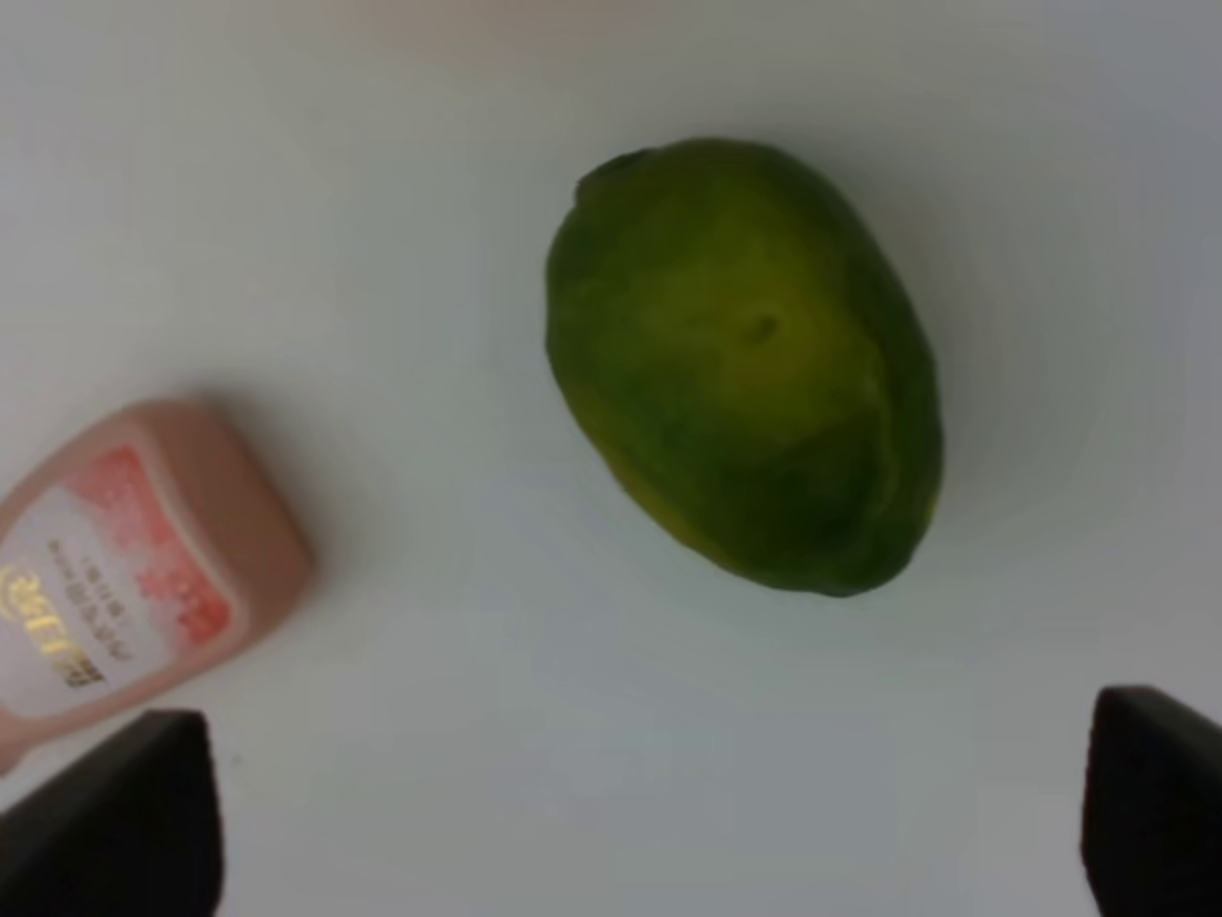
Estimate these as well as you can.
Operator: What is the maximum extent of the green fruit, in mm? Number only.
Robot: 88
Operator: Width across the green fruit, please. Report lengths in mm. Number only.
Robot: 59
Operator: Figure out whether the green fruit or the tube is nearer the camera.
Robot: green fruit
